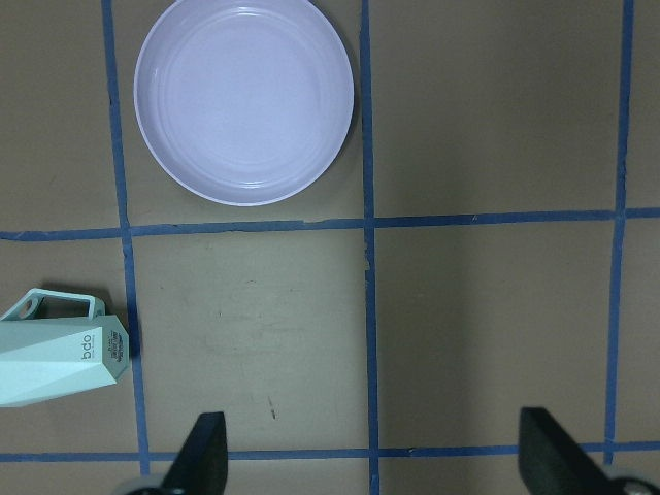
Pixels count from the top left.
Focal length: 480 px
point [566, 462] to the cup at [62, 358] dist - 43 centimeters
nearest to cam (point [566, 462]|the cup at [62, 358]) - Point [566, 462]
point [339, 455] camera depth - 49 centimeters
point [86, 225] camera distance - 47 centimeters
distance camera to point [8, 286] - 48 centimeters
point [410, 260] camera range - 47 centimeters
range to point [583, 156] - 45 centimeters
